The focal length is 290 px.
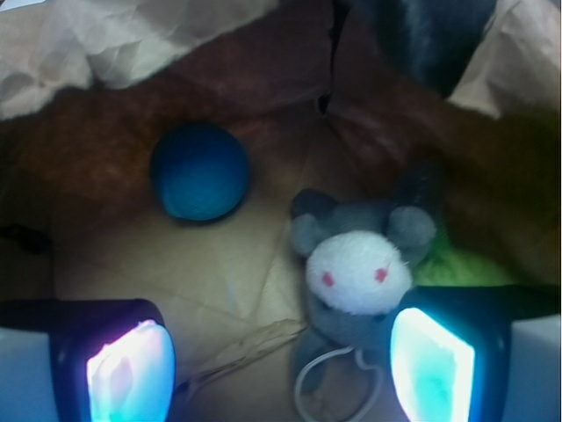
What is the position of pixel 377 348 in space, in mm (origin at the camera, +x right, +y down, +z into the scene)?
(36, 43, 92)

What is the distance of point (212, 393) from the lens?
11.3 centimetres

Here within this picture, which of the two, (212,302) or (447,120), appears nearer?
(447,120)

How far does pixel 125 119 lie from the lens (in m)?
0.118

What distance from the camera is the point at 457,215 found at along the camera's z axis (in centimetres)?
11.7

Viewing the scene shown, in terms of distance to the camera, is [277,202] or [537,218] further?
[277,202]

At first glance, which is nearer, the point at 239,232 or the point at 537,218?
the point at 537,218

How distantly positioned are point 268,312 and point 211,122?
0.087 meters

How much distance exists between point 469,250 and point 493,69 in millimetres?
80

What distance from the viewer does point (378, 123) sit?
4.93 inches

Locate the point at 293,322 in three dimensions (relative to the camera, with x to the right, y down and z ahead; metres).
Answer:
(0.011, 0.044, 0.118)

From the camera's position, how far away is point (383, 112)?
116 mm

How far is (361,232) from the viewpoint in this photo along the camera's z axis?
8.8 cm

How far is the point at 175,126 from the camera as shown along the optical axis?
0.125 meters

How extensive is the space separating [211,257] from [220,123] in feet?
0.202

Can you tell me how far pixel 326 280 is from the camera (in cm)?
8.8

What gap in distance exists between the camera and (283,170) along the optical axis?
14.1cm

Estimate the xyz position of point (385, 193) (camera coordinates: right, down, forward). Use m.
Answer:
(0.055, -0.010, 0.133)

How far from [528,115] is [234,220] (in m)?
0.109

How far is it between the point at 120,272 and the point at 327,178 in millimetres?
106

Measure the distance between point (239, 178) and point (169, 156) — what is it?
1.14 inches
